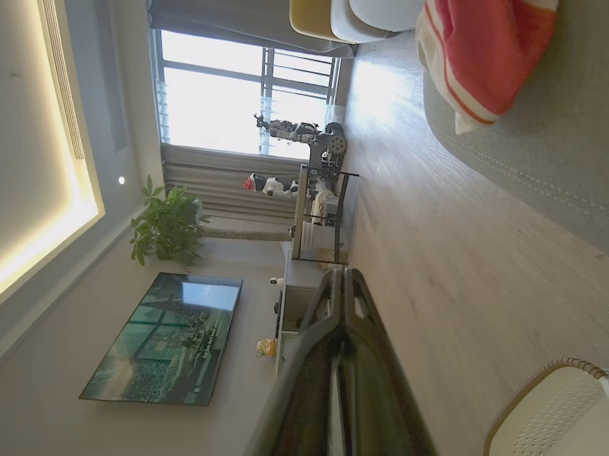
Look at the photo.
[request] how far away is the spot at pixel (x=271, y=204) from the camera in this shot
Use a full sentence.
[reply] The distance from the camera to the spot at pixel (x=271, y=204) is 13.1ft.
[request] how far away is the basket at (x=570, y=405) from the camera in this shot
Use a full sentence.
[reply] The distance from the camera to the basket at (x=570, y=405) is 1.2ft.
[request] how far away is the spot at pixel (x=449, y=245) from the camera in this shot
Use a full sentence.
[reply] The distance from the camera to the spot at pixel (x=449, y=245) is 3.1ft.
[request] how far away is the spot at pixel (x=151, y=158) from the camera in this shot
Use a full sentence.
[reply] The distance from the camera to the spot at pixel (x=151, y=158) is 12.9ft.
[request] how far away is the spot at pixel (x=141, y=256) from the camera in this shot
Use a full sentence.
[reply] The distance from the camera to the spot at pixel (x=141, y=256) is 10.4ft.
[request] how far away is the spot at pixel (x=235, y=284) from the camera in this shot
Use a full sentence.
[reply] The distance from the camera to the spot at pixel (x=235, y=284) is 9.5ft.
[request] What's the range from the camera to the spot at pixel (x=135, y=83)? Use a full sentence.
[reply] The camera sees the spot at pixel (x=135, y=83) at a depth of 11.6ft.
